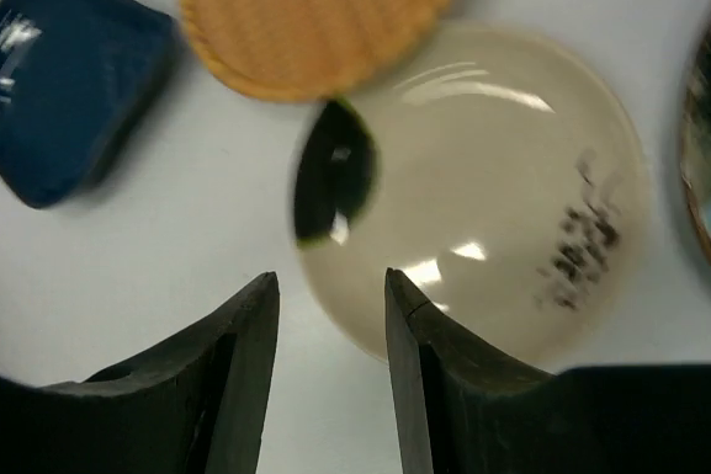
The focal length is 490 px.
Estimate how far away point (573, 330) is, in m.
0.19
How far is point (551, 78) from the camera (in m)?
0.20
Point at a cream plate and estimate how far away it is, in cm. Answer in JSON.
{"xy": [482, 192], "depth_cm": 21.4}
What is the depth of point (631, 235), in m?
0.18
